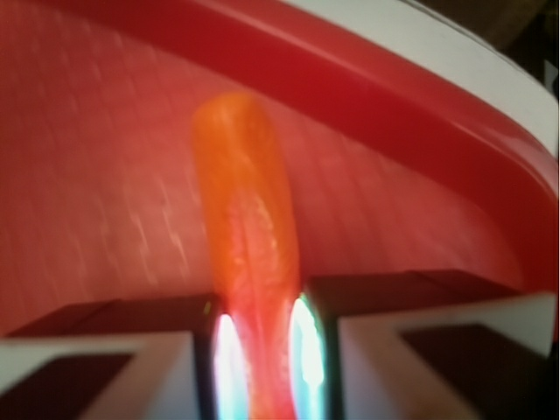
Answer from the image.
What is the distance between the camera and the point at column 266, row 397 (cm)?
6.5 centimetres
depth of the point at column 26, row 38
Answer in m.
0.078 metres
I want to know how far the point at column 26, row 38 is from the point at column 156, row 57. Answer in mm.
44 millimetres
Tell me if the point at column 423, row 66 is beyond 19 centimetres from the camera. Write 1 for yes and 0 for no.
0
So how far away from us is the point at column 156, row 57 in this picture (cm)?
7.9 centimetres
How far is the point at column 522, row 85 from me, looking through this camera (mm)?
87 millimetres
